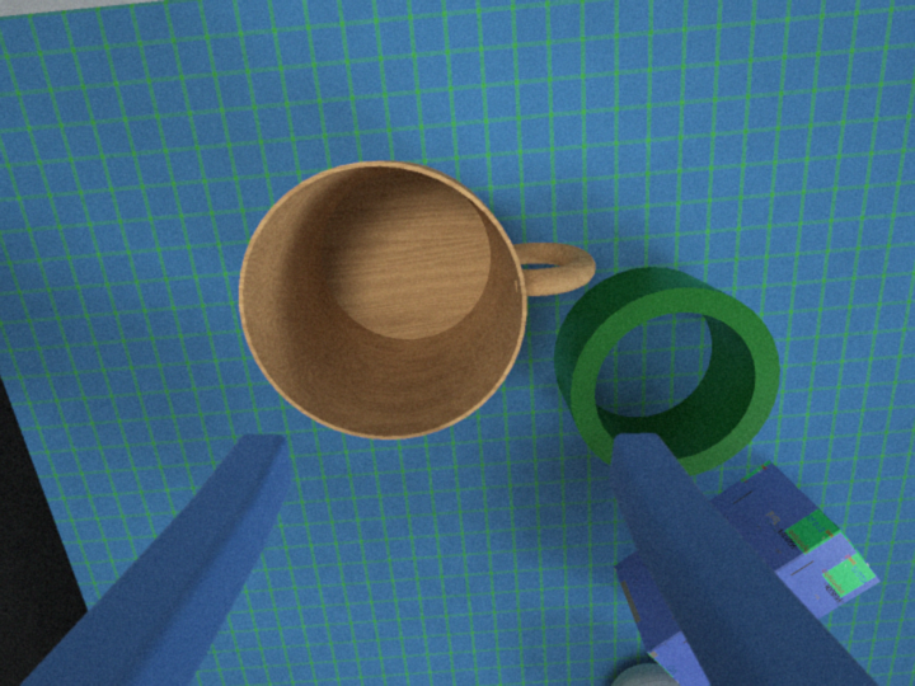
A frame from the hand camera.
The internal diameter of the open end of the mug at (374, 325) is 10cm.
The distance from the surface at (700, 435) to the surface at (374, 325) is 18cm.
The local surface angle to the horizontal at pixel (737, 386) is 90°.
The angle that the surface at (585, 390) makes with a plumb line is 90°.
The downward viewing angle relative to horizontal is 71°.
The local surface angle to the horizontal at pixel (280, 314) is 89°.
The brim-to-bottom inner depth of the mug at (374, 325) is 10cm.
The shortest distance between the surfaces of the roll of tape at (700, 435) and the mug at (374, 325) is 3cm.
